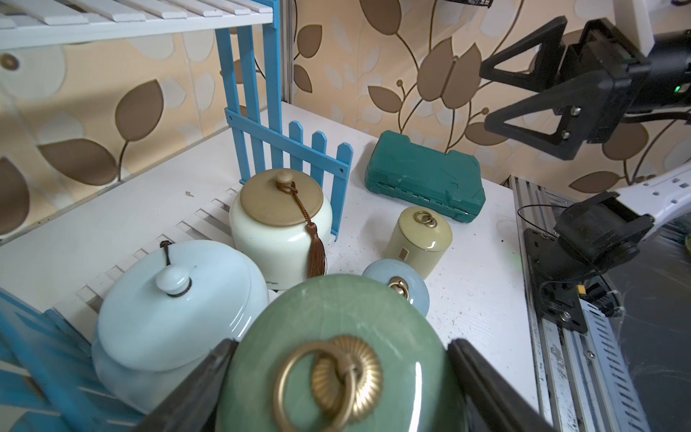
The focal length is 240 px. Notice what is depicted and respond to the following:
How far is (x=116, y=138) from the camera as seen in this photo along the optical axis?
426 mm

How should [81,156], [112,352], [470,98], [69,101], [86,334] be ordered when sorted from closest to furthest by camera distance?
[112,352], [86,334], [69,101], [81,156], [470,98]

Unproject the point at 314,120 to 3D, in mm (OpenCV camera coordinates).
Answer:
(-88, -259, 704)

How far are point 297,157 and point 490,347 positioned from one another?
36.6 centimetres

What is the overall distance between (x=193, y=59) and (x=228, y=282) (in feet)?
1.71

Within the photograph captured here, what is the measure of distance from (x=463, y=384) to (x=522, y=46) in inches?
12.87

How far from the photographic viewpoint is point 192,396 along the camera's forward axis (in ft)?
0.22

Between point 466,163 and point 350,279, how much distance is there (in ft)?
1.83

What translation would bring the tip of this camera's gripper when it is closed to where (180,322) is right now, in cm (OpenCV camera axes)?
(-11.4, 2.0, 7.1)

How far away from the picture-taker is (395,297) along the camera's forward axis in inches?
3.57

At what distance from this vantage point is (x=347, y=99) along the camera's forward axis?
753 mm

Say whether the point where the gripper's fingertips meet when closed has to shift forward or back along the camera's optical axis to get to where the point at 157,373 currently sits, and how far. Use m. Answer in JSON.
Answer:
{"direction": "forward", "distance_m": 0.058}

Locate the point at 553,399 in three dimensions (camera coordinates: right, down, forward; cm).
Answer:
(26.0, 21.5, 29.9)

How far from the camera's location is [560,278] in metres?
0.40

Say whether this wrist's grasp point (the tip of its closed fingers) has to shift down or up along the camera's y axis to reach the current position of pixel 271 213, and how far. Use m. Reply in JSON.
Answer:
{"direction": "up", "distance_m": 0.052}

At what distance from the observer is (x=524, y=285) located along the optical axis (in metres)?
0.42

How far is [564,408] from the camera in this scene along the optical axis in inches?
11.53

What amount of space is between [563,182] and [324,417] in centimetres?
82.9

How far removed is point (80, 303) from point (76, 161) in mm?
237

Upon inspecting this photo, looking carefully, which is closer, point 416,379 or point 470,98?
point 416,379

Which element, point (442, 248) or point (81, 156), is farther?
point (81, 156)

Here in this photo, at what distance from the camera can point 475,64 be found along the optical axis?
1.879ft

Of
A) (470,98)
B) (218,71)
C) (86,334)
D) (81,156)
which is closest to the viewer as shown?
(86,334)

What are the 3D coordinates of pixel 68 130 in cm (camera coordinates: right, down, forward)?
(-42.2, -12.0, 36.7)

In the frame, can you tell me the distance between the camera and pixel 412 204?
0.52 meters

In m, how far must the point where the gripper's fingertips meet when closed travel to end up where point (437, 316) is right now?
0.30

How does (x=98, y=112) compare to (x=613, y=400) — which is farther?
(x=98, y=112)
